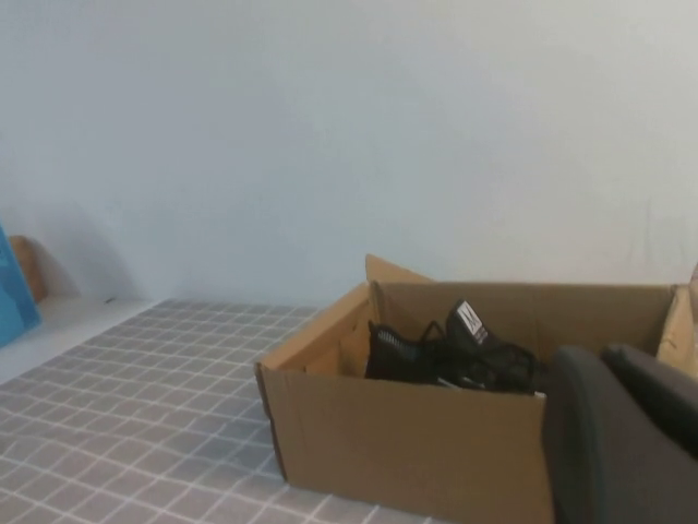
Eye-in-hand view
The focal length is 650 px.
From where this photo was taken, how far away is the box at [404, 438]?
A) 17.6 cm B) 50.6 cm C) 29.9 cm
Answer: B
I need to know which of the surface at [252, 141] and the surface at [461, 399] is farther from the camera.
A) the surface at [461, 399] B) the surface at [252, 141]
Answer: B
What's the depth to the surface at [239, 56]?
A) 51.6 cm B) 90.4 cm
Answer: B
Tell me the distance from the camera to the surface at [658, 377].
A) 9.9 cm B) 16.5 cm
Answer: A
